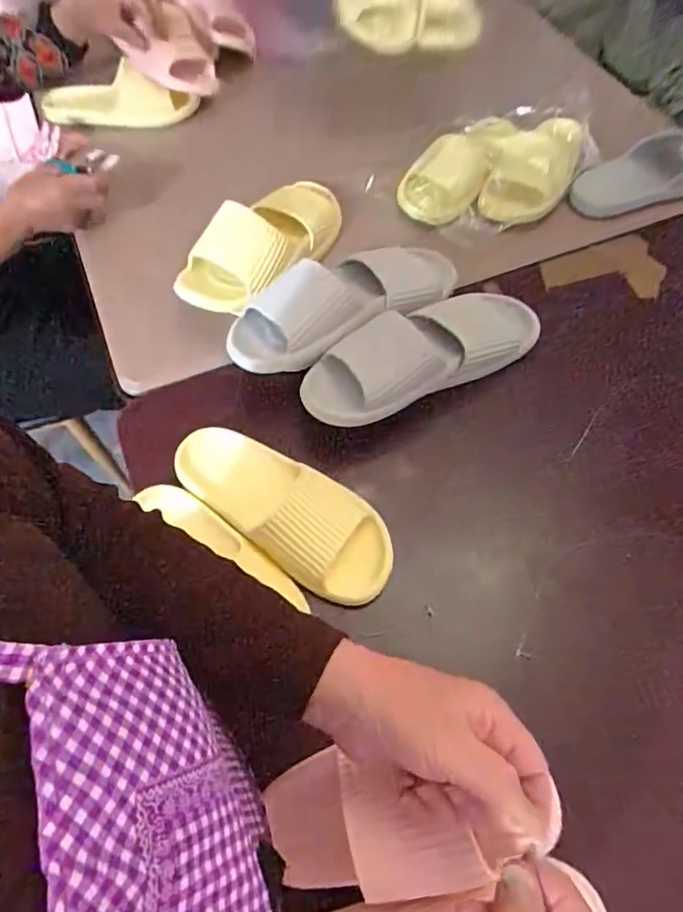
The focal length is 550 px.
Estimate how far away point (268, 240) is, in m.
0.66
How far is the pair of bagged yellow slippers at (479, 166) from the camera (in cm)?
79.1
